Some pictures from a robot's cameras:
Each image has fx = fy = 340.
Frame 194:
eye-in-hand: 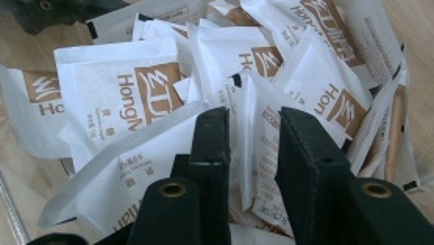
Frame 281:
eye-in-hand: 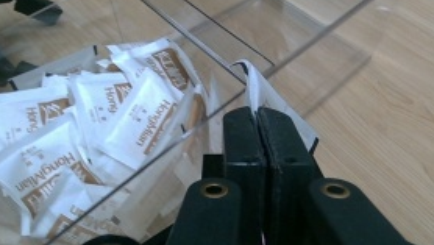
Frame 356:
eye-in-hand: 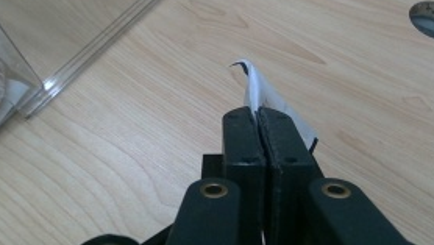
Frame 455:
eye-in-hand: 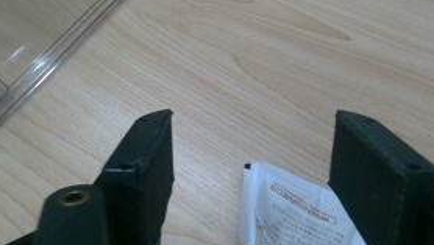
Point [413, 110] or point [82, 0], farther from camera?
Point [82, 0].
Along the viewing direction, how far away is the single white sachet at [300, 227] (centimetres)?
15.7 cm.
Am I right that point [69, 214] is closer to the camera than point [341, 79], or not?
Yes.
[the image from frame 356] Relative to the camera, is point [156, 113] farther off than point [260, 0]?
No.
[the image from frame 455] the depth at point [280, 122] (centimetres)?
19.1 cm.
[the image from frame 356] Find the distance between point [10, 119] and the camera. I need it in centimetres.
24.5 cm.
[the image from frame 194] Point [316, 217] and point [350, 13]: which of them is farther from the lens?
Point [350, 13].
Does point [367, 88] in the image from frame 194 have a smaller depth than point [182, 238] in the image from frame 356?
No.
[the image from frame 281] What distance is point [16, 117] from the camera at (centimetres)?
22.2 cm.
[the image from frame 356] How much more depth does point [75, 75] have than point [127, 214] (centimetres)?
5.4 cm.
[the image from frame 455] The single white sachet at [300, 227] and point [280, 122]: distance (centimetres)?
5.9 cm.
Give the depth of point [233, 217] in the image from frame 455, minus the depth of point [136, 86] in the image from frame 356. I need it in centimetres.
-8.9 cm.
